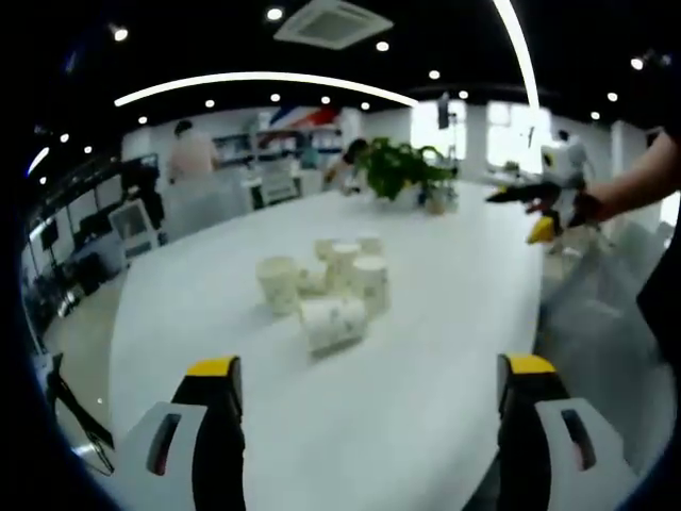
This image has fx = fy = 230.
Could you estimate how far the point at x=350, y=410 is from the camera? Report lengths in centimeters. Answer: 21.1 cm.
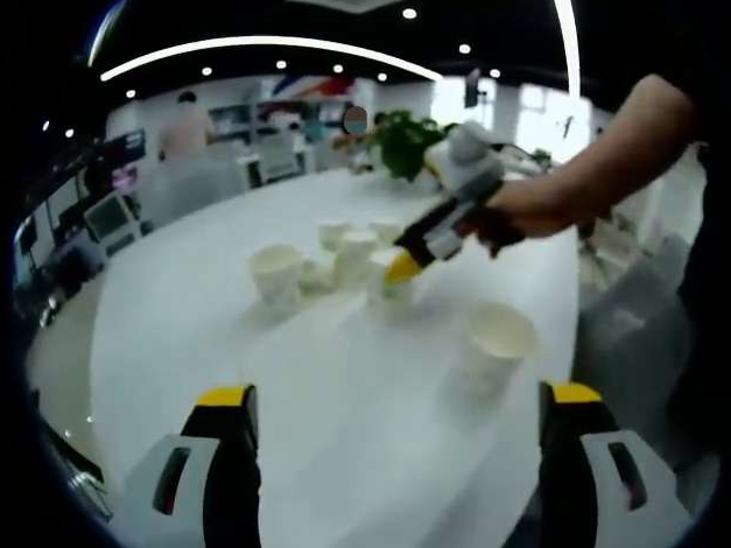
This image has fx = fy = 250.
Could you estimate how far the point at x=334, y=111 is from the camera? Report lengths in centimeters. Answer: 483.9 cm.
